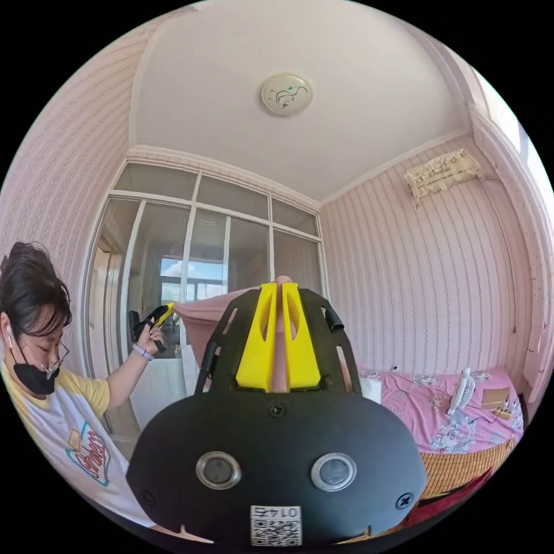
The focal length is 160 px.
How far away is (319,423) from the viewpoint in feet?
0.127

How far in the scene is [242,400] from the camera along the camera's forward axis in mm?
46

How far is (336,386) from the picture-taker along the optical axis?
0.178 ft

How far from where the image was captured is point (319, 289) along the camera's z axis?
2.367 meters

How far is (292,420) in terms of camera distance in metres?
0.040

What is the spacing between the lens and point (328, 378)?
57mm

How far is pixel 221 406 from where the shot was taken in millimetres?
43

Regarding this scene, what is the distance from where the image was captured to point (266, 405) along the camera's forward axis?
45mm
